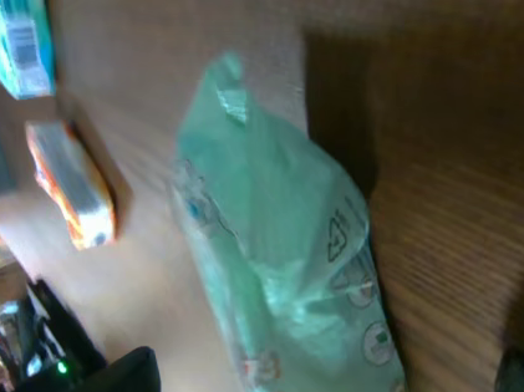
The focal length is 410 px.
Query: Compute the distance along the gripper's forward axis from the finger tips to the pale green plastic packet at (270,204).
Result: That'd be 1.8 cm.
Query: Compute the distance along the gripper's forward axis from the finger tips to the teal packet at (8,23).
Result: That'd be 17.4 cm.
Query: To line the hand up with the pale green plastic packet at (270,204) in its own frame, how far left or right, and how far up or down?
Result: Move the gripper 1.2 cm to the left and 3.5 cm up.
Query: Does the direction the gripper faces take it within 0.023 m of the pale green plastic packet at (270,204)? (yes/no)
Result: No.
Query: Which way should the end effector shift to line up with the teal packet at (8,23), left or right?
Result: I'd say left.
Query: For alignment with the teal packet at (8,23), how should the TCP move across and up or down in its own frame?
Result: To line the gripper up with the teal packet at (8,23) in its own frame, it should move 17.4 cm to the left and 8.0 cm up.
